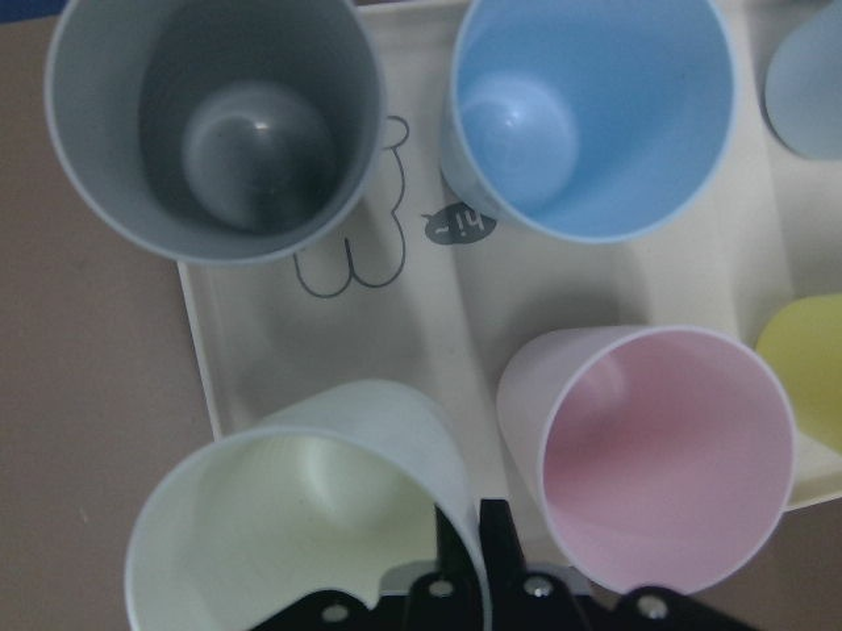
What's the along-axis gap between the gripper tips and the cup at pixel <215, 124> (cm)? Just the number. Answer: 6.6
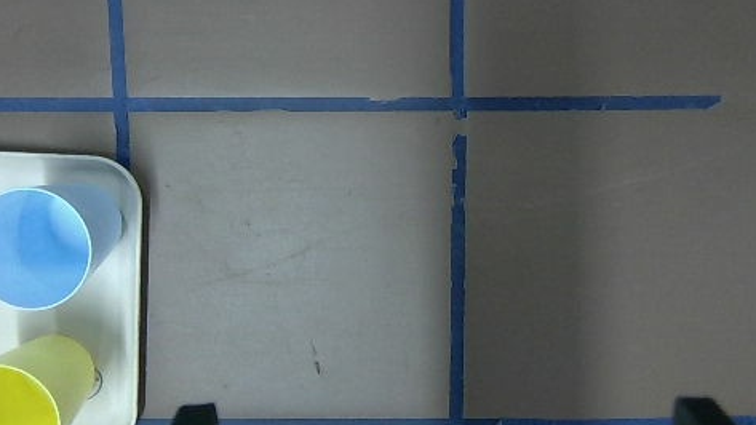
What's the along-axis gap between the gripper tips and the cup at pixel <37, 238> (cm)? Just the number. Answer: 34.0
